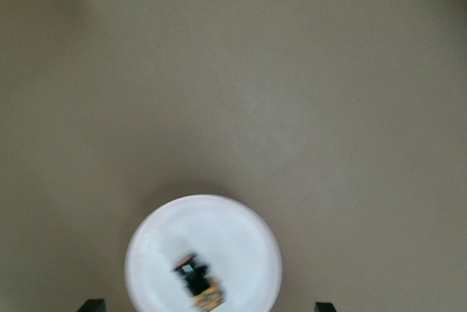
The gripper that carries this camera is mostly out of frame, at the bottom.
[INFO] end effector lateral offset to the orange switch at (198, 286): left 3 cm
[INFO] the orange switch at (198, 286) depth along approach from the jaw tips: 24 cm
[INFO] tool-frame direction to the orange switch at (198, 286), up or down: down
